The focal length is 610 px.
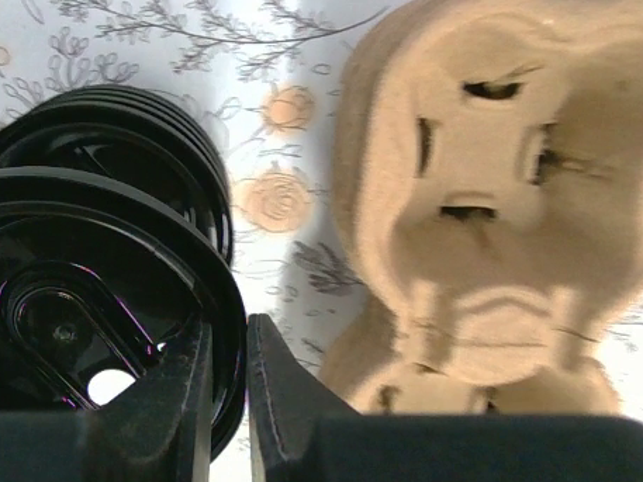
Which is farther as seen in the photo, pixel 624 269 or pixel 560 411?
pixel 560 411

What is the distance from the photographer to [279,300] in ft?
0.90

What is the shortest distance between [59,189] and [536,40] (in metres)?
0.14

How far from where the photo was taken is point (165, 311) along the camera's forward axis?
144 millimetres

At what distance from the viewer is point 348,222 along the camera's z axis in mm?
192

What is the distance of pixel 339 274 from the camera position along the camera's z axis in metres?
0.27

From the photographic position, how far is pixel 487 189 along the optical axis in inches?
9.17

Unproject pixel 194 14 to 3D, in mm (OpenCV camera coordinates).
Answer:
(-50, -88, 231)

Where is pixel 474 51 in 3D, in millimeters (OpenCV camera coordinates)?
(46, -58, 192)

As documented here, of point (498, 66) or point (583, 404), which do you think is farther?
point (583, 404)

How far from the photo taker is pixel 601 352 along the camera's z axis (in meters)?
0.31

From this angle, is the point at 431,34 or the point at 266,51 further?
the point at 266,51

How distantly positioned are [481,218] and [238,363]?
130 millimetres

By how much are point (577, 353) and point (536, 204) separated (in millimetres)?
56

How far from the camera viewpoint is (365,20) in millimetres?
243

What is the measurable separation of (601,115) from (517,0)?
6.3cm

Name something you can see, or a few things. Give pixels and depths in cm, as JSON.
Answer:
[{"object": "black lid", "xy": [24, 307], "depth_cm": 13.5}, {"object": "cup carrier", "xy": [517, 180], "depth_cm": 23.3}]

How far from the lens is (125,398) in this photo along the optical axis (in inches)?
3.42
